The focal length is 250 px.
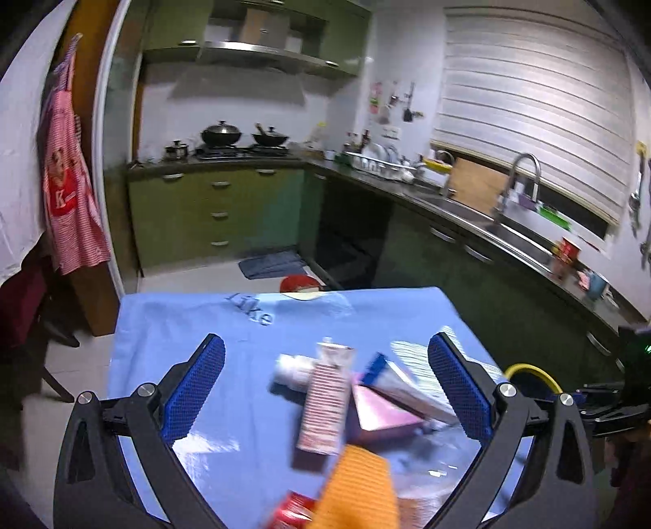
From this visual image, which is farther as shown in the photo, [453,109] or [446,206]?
[453,109]

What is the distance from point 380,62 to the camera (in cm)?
157.5

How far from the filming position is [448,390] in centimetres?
8.4

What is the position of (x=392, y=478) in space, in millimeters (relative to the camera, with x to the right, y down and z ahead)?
(79, 239, 202)

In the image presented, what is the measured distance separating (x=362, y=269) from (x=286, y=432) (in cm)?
126.0

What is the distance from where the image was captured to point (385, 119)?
67.55 inches

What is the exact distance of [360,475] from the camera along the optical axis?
0.171 meters

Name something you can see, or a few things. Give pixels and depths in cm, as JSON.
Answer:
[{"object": "small bottle", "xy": [291, 368], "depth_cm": 28.5}, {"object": "cloth-covered bench", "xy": [171, 326], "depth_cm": 34.2}, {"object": "box", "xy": [380, 410], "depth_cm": 23.4}, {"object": "striped tube", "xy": [325, 402], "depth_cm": 22.2}]

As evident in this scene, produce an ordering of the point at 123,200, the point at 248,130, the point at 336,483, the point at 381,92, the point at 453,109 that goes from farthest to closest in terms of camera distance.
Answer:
the point at 248,130 > the point at 381,92 > the point at 453,109 > the point at 123,200 > the point at 336,483

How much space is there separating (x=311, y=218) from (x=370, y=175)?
1.808ft

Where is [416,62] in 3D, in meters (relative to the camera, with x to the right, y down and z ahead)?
(0.712, -1.578, 1.325)

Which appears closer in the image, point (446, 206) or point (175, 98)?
point (446, 206)

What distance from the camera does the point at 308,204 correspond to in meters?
1.837

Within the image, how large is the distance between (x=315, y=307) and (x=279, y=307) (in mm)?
63

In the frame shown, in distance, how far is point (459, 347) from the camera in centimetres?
40.2

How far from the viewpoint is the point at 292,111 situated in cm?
196.5

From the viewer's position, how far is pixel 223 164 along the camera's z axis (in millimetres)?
1448

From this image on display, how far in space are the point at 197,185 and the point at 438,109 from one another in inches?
68.47
